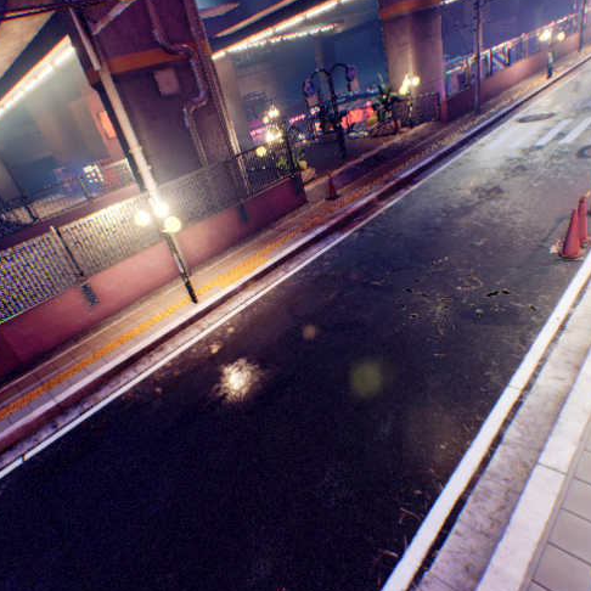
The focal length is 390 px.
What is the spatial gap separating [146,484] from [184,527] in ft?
2.97

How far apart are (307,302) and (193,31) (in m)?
8.12

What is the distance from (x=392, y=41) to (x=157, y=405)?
63.5 feet

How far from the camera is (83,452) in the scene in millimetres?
5459

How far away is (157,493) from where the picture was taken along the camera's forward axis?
4.57 meters

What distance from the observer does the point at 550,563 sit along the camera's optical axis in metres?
2.99

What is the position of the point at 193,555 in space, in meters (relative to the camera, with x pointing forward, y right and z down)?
(3.82, -1.04, 2.64)

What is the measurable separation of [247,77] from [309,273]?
62.3m

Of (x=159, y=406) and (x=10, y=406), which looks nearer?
(x=159, y=406)

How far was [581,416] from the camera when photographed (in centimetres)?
402

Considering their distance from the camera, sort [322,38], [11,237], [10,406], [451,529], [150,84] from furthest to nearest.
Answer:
[322,38]
[11,237]
[150,84]
[10,406]
[451,529]

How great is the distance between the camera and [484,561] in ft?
10.7

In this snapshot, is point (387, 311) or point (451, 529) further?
point (387, 311)

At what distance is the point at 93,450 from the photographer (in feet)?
17.9

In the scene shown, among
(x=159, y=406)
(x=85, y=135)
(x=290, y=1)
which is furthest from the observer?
(x=85, y=135)

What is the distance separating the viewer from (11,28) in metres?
11.3

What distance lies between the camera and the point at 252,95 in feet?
205

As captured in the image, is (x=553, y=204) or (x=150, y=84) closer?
(x=553, y=204)

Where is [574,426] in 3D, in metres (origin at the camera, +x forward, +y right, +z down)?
(3.94, 2.73, 1.29)

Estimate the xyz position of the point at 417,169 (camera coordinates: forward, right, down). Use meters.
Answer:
(13.29, 4.02, -4.16)

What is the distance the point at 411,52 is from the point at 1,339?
19.5 metres

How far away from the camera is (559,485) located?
348 cm

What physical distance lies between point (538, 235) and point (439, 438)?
5419mm
